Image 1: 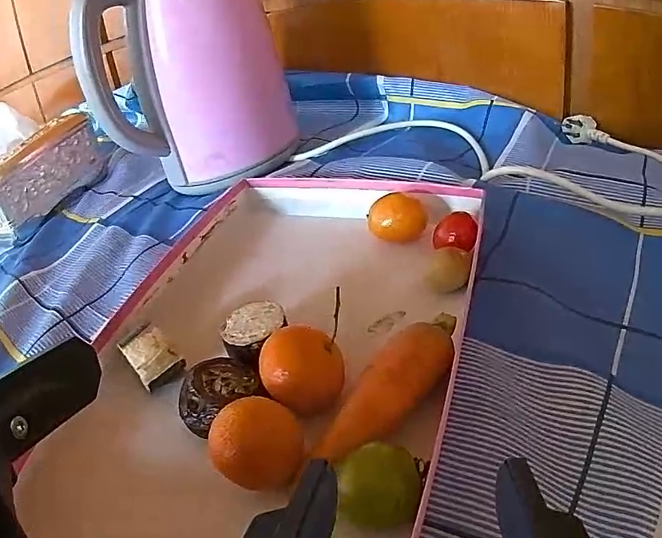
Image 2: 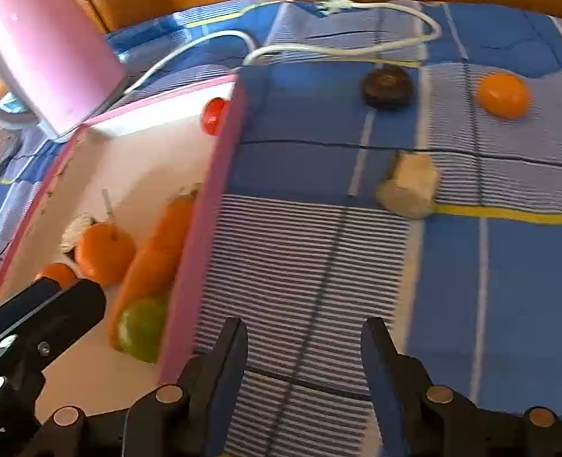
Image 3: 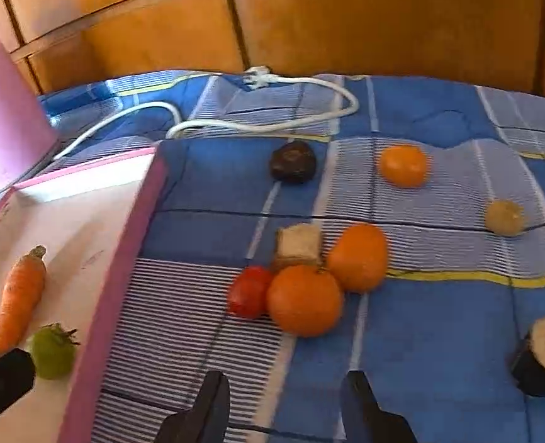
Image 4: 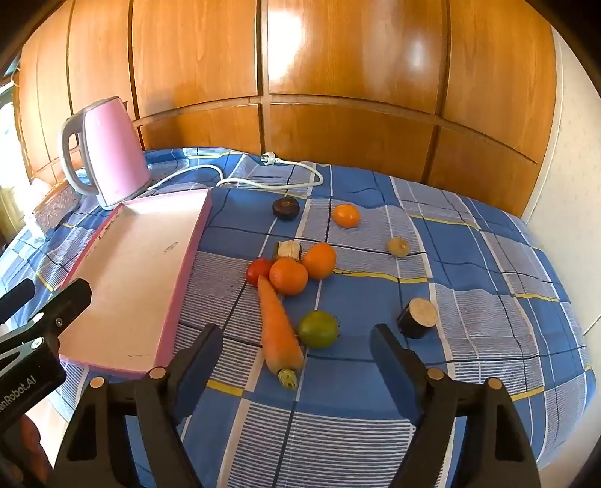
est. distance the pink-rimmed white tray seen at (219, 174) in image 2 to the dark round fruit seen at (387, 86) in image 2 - 134 mm
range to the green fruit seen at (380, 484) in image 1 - 159 mm
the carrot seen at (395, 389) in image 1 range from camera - 195 mm
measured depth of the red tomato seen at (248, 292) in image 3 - 207 mm
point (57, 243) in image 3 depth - 302 mm
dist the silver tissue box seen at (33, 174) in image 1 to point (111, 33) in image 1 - 382 mm
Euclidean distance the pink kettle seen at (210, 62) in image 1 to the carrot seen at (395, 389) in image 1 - 329 mm
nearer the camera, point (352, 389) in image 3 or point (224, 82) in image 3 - Point (352, 389) in image 3
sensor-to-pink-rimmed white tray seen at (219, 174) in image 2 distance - 221 mm
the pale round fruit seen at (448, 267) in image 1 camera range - 268 mm
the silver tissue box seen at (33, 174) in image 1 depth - 505 mm
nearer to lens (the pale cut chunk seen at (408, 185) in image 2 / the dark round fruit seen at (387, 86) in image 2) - The pale cut chunk
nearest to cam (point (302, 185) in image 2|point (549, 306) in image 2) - Point (549, 306) in image 2
